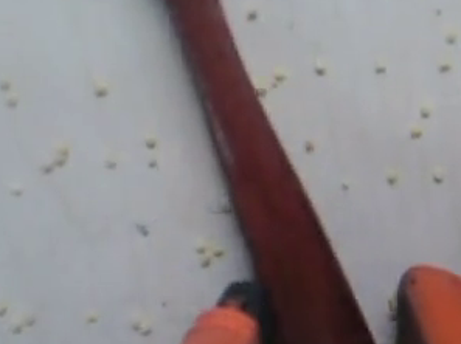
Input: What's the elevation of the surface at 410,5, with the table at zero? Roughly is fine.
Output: 0 cm
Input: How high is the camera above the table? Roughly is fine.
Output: 12 cm
